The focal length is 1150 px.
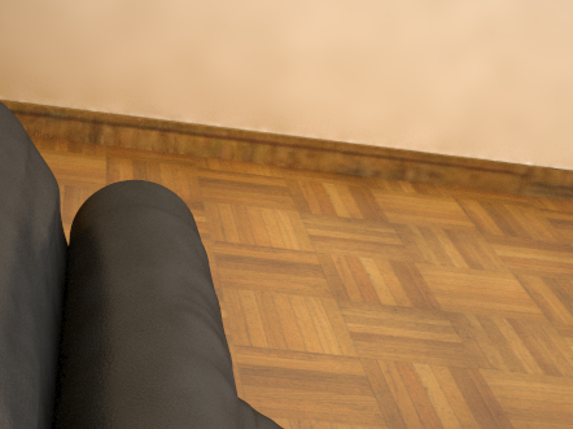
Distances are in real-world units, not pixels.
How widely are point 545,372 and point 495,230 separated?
82cm

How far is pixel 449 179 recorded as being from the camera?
3568 millimetres

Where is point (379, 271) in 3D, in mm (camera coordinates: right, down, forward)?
(225, 136, 2853)

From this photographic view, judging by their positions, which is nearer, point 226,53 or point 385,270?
point 385,270

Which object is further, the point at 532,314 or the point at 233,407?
the point at 532,314

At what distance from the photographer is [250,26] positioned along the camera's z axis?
10.8 ft

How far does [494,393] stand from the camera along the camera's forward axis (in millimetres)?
2386

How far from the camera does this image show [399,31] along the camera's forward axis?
3367mm

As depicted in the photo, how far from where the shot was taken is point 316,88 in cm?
339

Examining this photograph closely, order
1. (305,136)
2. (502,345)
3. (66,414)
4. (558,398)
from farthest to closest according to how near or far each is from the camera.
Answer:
1. (305,136)
2. (502,345)
3. (558,398)
4. (66,414)

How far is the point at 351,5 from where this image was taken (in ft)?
10.9

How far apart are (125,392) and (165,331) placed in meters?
0.08

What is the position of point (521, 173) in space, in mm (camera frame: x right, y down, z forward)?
(724, -132, 3595)

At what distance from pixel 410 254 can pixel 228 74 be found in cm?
78

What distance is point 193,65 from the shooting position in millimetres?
3311

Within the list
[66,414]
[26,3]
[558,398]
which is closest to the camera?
[66,414]

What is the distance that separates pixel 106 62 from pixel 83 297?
2.42 meters

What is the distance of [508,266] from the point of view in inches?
120

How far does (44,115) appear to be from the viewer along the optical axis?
3295 mm

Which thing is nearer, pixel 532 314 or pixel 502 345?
pixel 502 345

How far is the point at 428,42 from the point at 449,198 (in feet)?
1.54

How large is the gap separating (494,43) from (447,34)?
147 mm

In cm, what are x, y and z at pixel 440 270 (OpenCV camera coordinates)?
(38, 14, 293)
